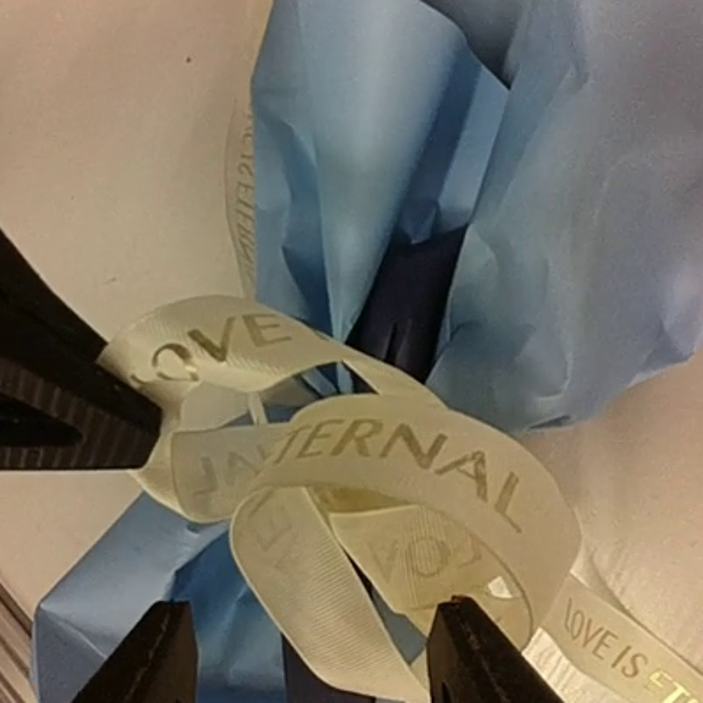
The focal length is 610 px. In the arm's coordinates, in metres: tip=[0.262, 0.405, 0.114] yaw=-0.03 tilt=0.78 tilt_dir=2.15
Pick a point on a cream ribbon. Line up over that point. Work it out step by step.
Cream ribbon: pixel (390, 485)
Spot straight below the gripper: (376, 593)
Gap right in the image ≈ 0.008 m
Gap up in the image ≈ 0.024 m
Image right, in the arm's axes = (cos(yaw), sin(yaw)) = (cos(-0.03), sin(-0.03)) = (1.000, -0.030)
Image up, in the arm's axes = (-sin(yaw), cos(yaw)) = (0.030, 1.000)
Move = gap right * image right + gap up * image up = 0.008 * (1.000, -0.030) + 0.024 * (0.030, 1.000) = (0.009, 0.024) m
Goal = tip + move = (0.262, 0.405) + (0.009, 0.024) = (0.271, 0.429) m
Length of the move = sqrt(0.009^2 + 0.024^2) = 0.026 m
Lined up to begin with (within 0.02 m)? 0.026 >= 0.02, so no
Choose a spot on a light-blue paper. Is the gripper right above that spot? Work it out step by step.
Light-blue paper: pixel (693, 53)
Spot straight below the gripper: (376, 593)
Gap right in the image ≈ 0.071 m
Gap up in the image ≈ 0.101 m
Image right, in the arm's axes = (cos(yaw), sin(yaw)) = (cos(-0.03), sin(-0.03)) = (1.000, -0.030)
Image up, in the arm's axes = (-sin(yaw), cos(yaw)) = (0.030, 1.000)
Move = gap right * image right + gap up * image up = 0.071 * (1.000, -0.030) + 0.101 * (0.030, 1.000) = (0.074, 0.099) m
Goal = tip + move = (0.262, 0.405) + (0.074, 0.099) = (0.336, 0.504) m
Length of the move = sqrt(0.074^2 + 0.099^2) = 0.124 m
Lined up (within 0.02 m)? 0.124 >= 0.02, so no
